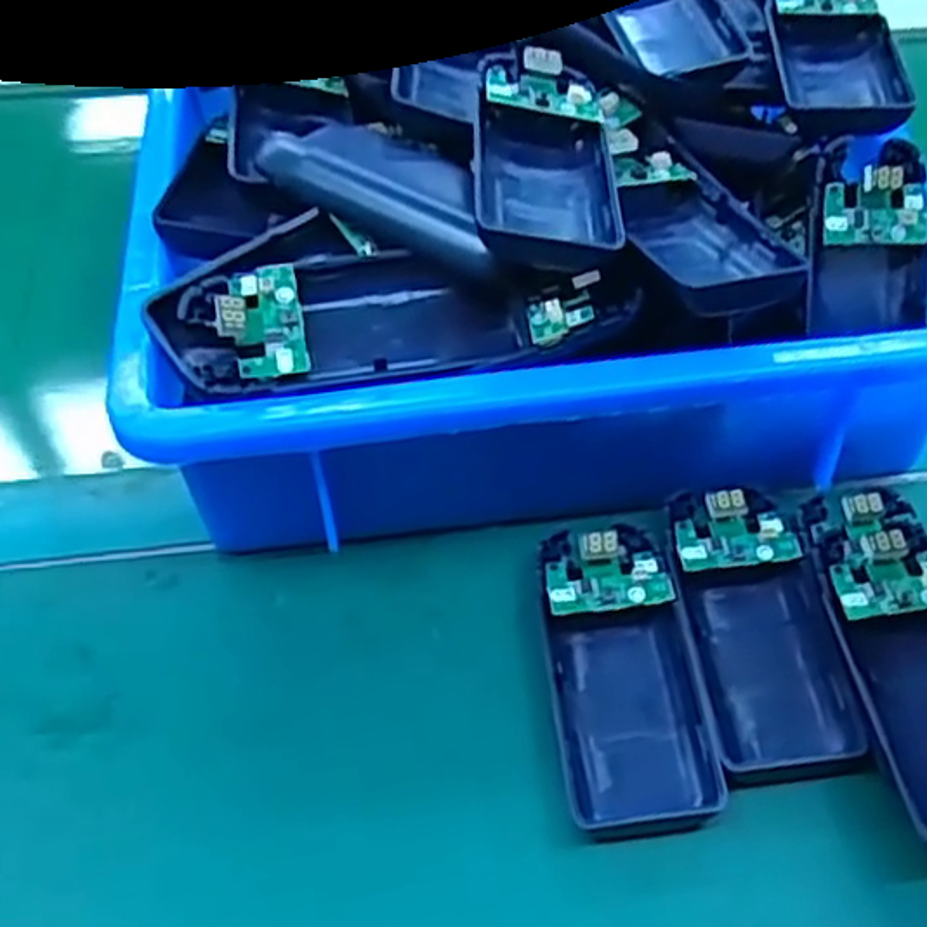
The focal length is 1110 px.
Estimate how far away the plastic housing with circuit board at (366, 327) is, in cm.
34.8
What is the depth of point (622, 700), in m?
0.341
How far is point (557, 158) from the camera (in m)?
0.352
